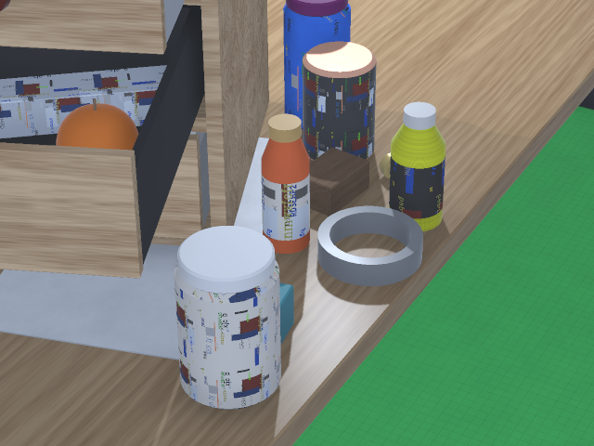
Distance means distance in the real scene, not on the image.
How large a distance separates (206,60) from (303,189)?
0.510 ft

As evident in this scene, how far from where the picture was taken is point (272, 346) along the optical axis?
1.255 metres

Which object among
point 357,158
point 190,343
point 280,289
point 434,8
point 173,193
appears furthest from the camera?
point 434,8

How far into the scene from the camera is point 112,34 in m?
1.217

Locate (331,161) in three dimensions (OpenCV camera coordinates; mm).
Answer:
(34, -61, 1539)

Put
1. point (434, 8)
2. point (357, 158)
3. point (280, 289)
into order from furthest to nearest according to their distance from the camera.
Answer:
1. point (434, 8)
2. point (357, 158)
3. point (280, 289)

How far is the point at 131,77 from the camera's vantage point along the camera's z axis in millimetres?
1376

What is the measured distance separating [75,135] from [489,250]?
4.676ft

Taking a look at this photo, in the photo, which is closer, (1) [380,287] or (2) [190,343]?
(2) [190,343]

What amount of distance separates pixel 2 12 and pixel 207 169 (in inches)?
12.42

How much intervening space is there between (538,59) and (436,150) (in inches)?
15.27

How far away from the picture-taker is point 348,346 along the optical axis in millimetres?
1345

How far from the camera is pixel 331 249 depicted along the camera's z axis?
142.6 centimetres

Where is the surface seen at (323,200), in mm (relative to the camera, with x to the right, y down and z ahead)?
(26, -22, 1510)

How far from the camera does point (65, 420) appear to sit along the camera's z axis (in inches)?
49.85

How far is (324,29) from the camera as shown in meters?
1.581

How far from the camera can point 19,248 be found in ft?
3.880

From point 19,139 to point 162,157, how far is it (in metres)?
0.170

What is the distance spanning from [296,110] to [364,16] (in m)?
0.290

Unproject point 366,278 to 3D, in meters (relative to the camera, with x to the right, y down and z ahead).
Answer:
(0.063, 0.050, 1.414)

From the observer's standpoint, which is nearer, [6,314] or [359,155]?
[6,314]

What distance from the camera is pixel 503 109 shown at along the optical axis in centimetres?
169.2

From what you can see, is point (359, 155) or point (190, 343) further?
point (359, 155)
